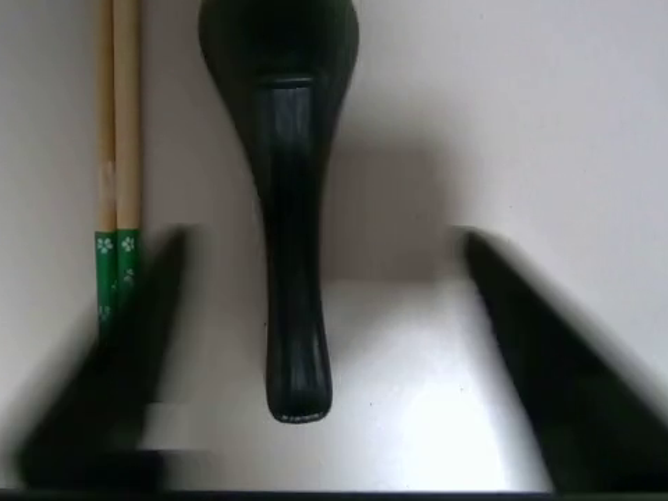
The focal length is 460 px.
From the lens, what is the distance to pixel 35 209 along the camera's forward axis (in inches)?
5.82

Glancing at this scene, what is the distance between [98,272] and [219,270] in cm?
4.1

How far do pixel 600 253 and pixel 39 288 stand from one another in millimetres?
201

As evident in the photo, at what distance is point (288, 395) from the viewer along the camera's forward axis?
0.450ft

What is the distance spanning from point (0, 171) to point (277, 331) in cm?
10.9

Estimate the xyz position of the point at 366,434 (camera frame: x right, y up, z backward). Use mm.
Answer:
(12, -72, -180)

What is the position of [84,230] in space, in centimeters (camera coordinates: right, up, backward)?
(-8.7, 0.7, -15.0)

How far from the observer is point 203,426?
0.573 feet

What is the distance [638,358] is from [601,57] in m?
0.11

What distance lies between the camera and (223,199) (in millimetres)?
155

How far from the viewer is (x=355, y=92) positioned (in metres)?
0.15

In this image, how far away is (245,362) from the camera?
0.17 metres

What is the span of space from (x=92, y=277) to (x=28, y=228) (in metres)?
0.03

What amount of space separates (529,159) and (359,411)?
11.1 centimetres

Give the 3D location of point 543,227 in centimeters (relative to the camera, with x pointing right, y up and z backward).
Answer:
(7.3, 0.8, -16.7)

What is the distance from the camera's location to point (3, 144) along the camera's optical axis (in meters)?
0.14

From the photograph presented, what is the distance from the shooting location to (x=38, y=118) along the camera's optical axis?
14.2 cm

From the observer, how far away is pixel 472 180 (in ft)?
0.53
